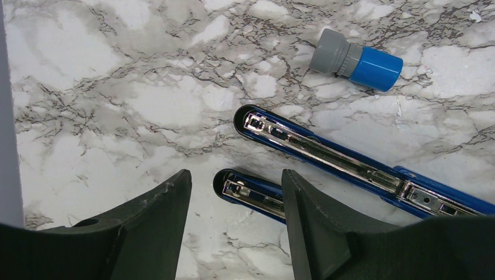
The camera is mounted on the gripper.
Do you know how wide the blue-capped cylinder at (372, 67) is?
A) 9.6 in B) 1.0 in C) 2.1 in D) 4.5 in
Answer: B
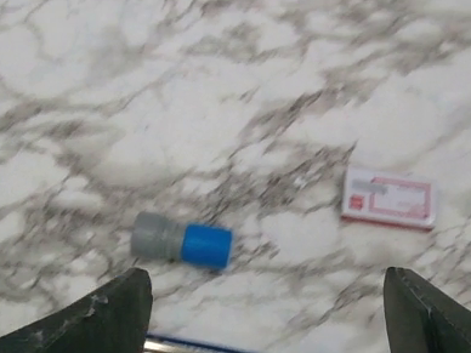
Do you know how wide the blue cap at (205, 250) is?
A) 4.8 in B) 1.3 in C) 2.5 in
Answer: B
